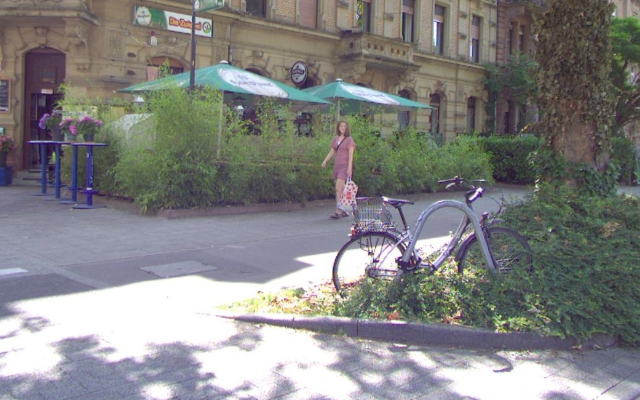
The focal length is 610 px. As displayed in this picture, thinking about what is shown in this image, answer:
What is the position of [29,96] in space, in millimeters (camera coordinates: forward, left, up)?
(15578, 7854, 2678)

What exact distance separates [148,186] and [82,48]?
6136 mm

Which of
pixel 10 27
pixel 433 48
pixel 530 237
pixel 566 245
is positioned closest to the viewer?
pixel 566 245

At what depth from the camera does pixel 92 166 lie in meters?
11.2

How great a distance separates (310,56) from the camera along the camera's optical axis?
69.3 ft

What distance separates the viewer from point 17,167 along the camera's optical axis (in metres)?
15.3

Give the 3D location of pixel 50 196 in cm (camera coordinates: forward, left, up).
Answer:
(1253, 576, 4)

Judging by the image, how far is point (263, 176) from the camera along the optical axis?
12.1 m

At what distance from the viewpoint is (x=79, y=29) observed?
1418 centimetres

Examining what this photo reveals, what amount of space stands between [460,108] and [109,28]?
17783 mm

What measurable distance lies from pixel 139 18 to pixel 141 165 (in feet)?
21.4

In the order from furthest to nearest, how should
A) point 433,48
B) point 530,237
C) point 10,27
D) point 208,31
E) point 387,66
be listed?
point 433,48 > point 387,66 > point 208,31 > point 10,27 > point 530,237

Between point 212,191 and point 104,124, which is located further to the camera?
point 104,124

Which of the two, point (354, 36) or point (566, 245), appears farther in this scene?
point (354, 36)

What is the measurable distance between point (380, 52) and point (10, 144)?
13154 mm

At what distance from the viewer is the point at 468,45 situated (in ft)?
94.7

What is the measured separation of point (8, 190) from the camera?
535 inches

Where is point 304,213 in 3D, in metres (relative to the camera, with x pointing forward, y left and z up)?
(11.63, 0.30, -0.25)

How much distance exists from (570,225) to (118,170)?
7.35 metres

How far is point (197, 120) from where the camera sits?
10952 mm

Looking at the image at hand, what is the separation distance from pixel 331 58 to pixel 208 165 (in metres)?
12.1

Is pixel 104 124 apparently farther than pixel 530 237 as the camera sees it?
Yes

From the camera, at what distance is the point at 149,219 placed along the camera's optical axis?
9907mm
